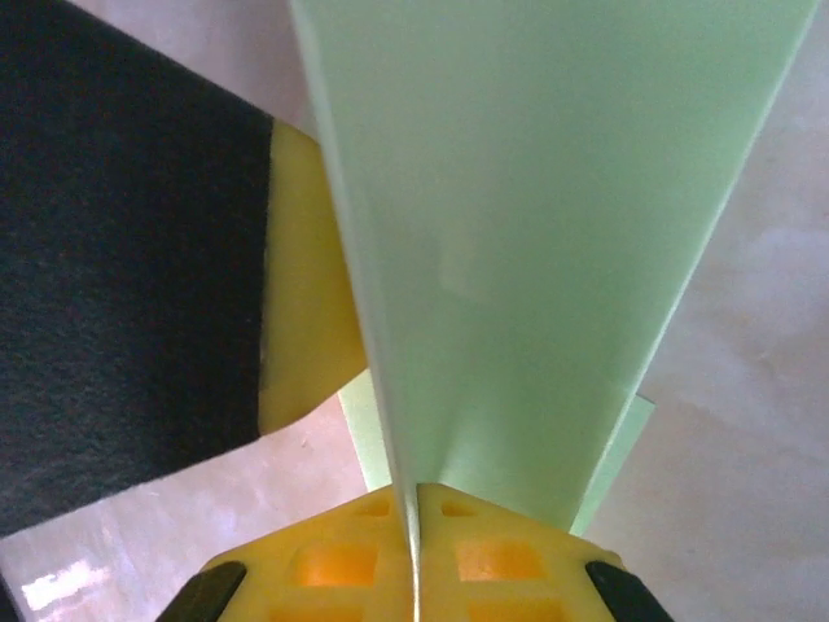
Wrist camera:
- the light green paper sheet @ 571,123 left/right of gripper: Right
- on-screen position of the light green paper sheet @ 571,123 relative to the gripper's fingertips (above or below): Above
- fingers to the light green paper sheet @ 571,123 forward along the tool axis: 0.6 in
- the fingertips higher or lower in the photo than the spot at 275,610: Higher
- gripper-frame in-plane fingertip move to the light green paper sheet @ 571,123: Right by 0.9 in; up by 2.6 in
